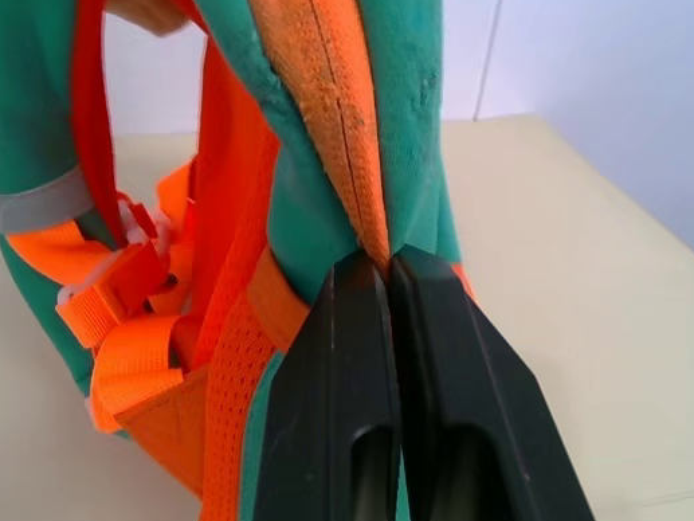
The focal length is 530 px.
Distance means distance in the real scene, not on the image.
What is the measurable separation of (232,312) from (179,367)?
62 mm

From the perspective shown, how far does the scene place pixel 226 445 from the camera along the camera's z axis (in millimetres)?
122

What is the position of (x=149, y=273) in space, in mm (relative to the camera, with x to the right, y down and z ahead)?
(-81, 5, 216)

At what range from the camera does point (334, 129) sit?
0.080 metres

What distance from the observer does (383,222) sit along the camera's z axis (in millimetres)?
85

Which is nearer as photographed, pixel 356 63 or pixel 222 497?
pixel 356 63

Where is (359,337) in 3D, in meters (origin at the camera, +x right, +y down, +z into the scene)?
(0.001, 0.010, 0.068)

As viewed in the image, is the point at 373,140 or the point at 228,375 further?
the point at 228,375

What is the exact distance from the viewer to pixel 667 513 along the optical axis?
0.212 m

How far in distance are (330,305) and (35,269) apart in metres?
0.164

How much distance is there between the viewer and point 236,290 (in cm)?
12.7

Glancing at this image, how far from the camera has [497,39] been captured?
19.69 inches

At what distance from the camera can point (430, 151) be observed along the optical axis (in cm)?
8.8

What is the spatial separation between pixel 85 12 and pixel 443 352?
0.153 metres

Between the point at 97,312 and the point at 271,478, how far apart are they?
154 millimetres

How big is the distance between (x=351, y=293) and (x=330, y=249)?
0.053 feet

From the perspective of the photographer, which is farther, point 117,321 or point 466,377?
point 117,321

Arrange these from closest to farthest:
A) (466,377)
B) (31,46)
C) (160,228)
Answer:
(466,377) < (31,46) < (160,228)

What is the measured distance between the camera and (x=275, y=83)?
0.080 metres

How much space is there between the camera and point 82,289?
0.185m

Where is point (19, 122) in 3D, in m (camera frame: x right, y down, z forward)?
(-0.107, -0.045, 0.168)

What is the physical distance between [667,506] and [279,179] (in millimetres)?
214

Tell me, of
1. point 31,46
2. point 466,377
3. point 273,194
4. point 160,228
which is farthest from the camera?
point 160,228
